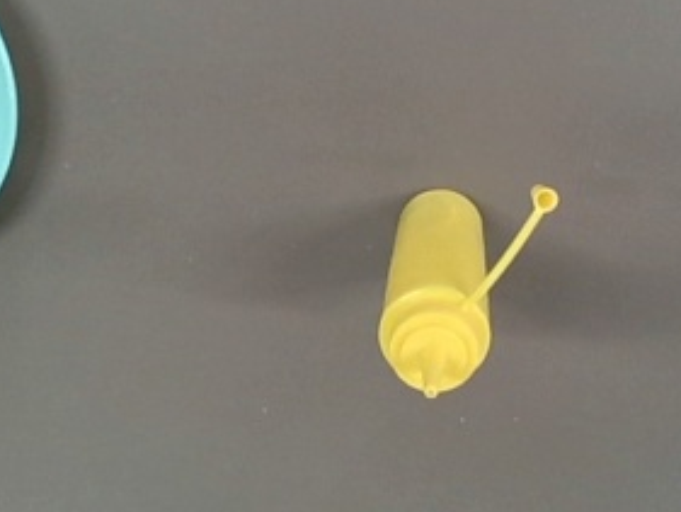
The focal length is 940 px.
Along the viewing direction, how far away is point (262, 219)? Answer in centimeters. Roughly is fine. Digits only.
54

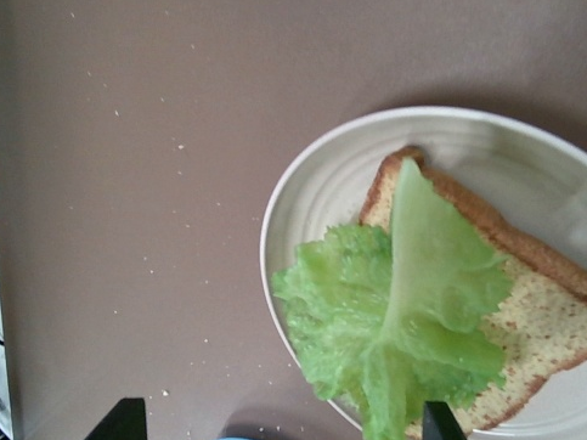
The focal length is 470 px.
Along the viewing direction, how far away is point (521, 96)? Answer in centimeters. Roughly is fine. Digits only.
18

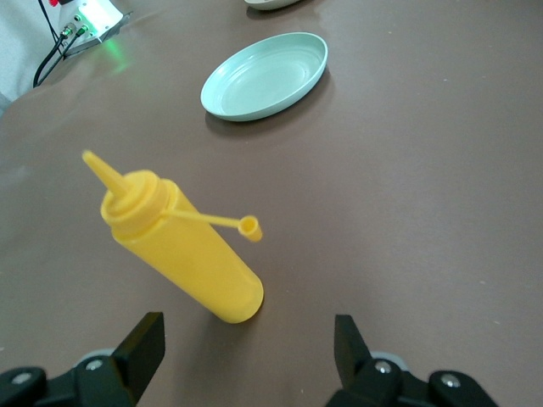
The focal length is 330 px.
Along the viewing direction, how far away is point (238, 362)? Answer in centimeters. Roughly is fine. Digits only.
26

